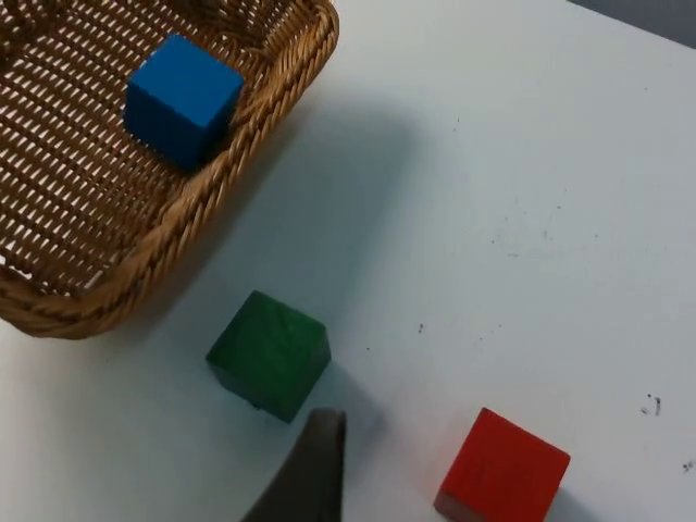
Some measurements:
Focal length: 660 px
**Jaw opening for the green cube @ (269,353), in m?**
That'd be about 0.064 m.

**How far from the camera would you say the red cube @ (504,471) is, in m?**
Around 0.328 m.

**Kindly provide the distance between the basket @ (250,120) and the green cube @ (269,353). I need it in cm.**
Close to 14.8 cm.

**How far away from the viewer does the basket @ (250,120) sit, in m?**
Around 0.410 m.

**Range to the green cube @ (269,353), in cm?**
36.1 cm from the camera.

